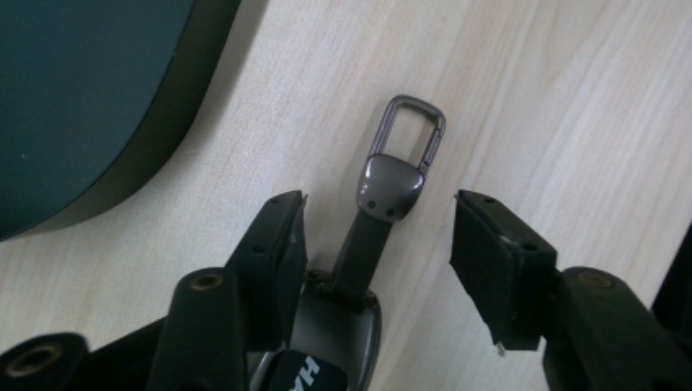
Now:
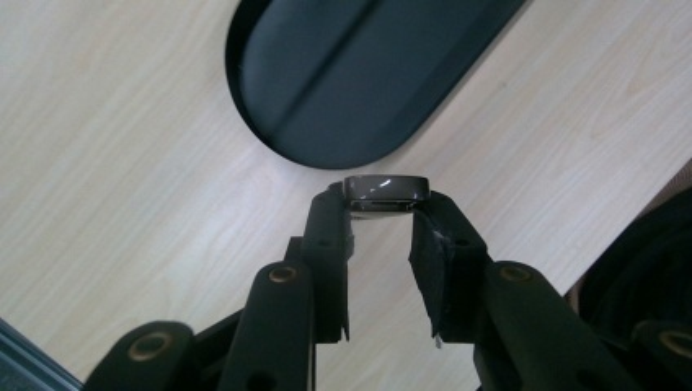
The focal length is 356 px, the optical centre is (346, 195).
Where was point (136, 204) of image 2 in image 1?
out of view
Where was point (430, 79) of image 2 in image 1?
out of view
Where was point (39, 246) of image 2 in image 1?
out of view
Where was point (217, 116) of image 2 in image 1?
out of view
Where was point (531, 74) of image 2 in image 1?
out of view
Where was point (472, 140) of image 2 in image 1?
[346, 71]
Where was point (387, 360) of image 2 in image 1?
out of view
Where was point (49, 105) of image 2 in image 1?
out of view
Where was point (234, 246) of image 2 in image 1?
out of view
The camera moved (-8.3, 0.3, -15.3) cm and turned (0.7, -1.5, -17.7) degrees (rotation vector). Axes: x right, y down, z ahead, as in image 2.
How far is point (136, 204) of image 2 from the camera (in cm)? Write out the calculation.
Same point in image 1: out of view, so can't triangulate
Depth ≈ 27.9 cm
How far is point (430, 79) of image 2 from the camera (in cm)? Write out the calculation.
Same point in image 1: out of view, so can't triangulate
Depth ≈ 27.3 cm
